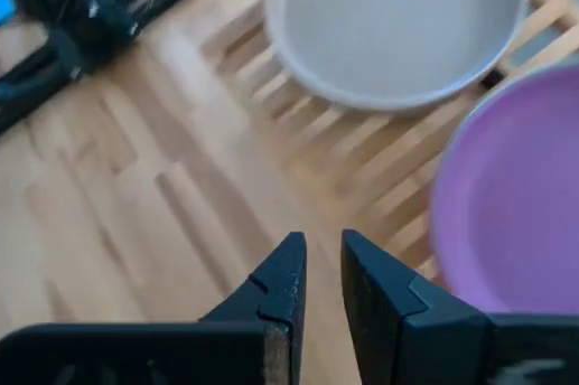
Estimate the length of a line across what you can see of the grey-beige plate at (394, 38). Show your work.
Actual size: about 16.0 cm
Edges: (273, 47), (506, 47)
Size in the image = 506 - 273 = 233 px
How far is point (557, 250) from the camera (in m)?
0.211
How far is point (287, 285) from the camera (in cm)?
7.0
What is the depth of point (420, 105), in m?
0.249
